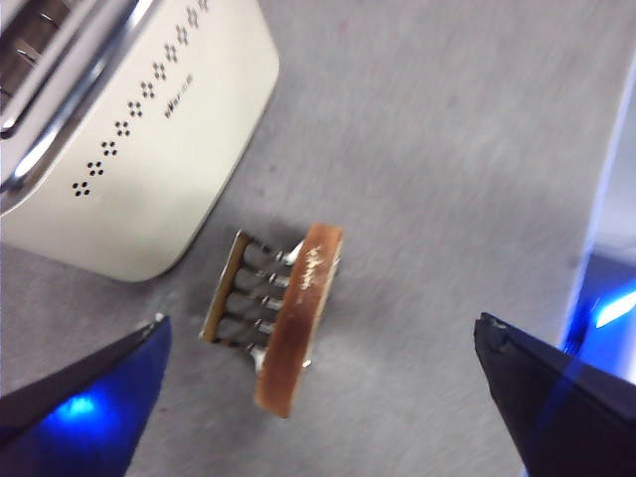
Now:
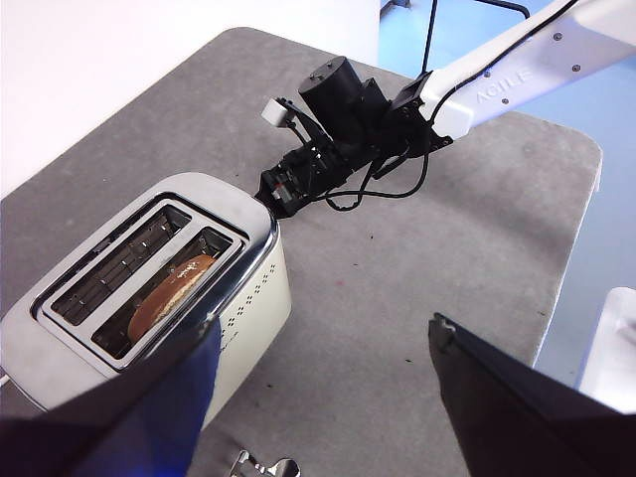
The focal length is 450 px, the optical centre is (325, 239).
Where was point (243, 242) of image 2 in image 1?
out of view
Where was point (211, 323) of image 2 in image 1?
on the gripper
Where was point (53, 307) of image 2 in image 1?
out of view
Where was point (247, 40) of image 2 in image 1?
out of view
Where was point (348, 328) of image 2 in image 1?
[365, 73]
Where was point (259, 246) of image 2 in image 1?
out of view
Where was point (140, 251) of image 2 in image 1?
out of view
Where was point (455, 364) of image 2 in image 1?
on the gripper
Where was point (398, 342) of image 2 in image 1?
[438, 75]
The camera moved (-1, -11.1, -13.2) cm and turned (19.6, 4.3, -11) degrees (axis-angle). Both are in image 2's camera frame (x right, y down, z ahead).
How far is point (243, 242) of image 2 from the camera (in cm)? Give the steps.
Same point in image 1: out of view, so can't triangulate
Estimated depth ≈ 42.7 cm
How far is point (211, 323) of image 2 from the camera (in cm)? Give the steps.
Same point in image 1: it moves with the camera, so can't triangulate
Estimated depth ≈ 12.3 cm
